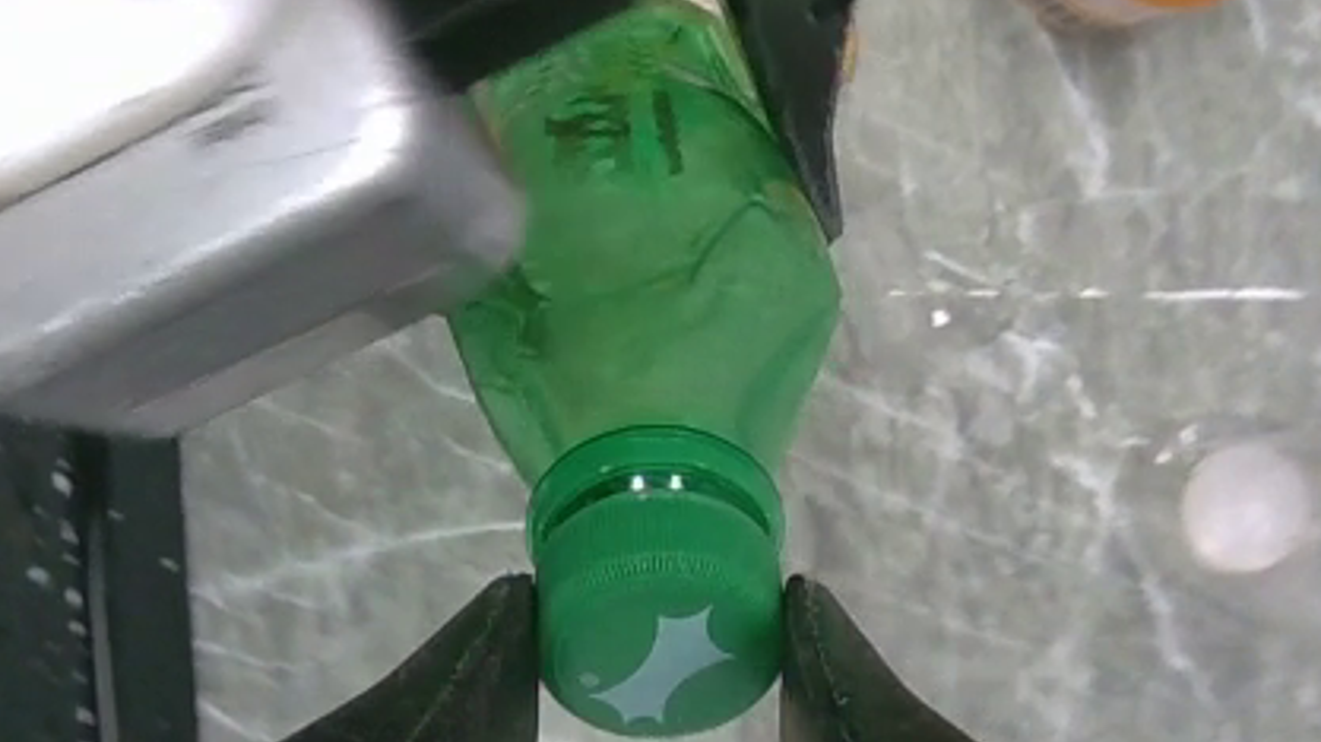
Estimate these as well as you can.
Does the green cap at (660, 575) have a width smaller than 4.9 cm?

yes

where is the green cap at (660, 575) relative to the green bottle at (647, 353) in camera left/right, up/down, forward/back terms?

right by 0.3 cm; down by 2.7 cm; back by 3.1 cm

